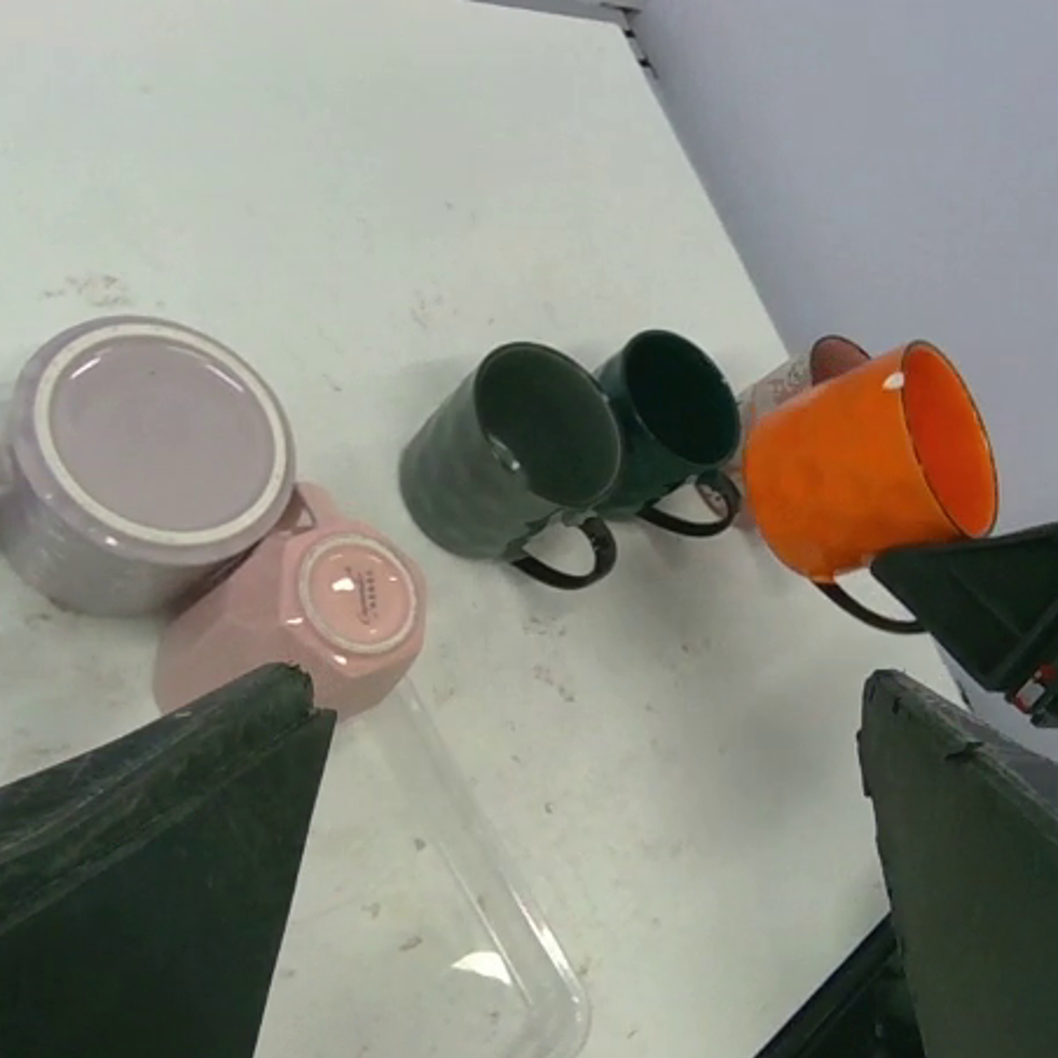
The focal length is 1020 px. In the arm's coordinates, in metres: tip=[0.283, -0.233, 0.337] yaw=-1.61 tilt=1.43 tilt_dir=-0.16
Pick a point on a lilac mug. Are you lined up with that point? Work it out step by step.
Lilac mug: at (136, 457)
Where the gripper would land, going straight down: (61, 947)
Gap right in the picture ≈ -0.034 m (as if seen from straight overhead; perspective puts the point's pixel right of the landing spot)
Gap up in the picture ≈ 0.156 m
Picture right, in the arm's axes = (cos(yaw), sin(yaw)) = (cos(-1.61), sin(-1.61)) = (-0.039, -0.999)
Picture up, in the arm's axes = (-sin(yaw), cos(yaw)) = (0.999, -0.039)
Move = gap right × picture right + gap up × picture up = -0.034 × (-0.039, -0.999) + 0.156 × (0.999, -0.039) = (0.157, 0.028) m
New position = tip + move = (0.283, -0.233) + (0.157, 0.028) = (0.440, -0.205) m
Length of the move = √(0.157² + 0.028²) = 0.159 m
Lined up (within 0.02 m)? 0.159 ≥ 0.02, so no
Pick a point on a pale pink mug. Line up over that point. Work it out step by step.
Pale pink mug: at (312, 614)
Where the gripper would land, going straight down: (61, 947)
Gap right in the picture ≈ 0.031 m
Gap up in the picture ≈ 0.102 m
Picture right, in the arm's axes = (cos(yaw), sin(yaw)) = (cos(-1.61), sin(-1.61)) = (-0.039, -0.999)
Picture up, in the arm's axes = (-sin(yaw), cos(yaw)) = (0.999, -0.039)
Move = gap right × picture right + gap up × picture up = 0.031 × (-0.039, -0.999) + 0.102 × (0.999, -0.039) = (0.101, -0.035) m
New position = tip + move = (0.283, -0.233) + (0.101, -0.035) = (0.384, -0.268) m
Length of the move = √(0.101² + (-0.035)²) = 0.107 m
Already lined up (within 0.02 m)? 0.107 ≥ 0.02, so no
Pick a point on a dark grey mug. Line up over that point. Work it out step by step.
Dark grey mug: at (504, 445)
Where the gripper would land, going straight down: (61, 947)
Gap right in the picture ≈ 0.132 m
Gap up in the picture ≈ 0.250 m
Picture right, in the arm's axes = (cos(yaw), sin(yaw)) = (cos(-1.61), sin(-1.61)) = (-0.039, -0.999)
Picture up, in the arm's axes = (-sin(yaw), cos(yaw)) = (0.999, -0.039)
Move = gap right × picture right + gap up × picture up = 0.132 × (-0.039, -0.999) + 0.250 × (0.999, -0.039) = (0.245, -0.142) m
New position = tip + move = (0.283, -0.233) + (0.245, -0.142) = (0.528, -0.375) m
Length of the move = √(0.245² + (-0.142)²) = 0.283 m
Already lined up (within 0.02 m)? 0.283 ≥ 0.02, so no
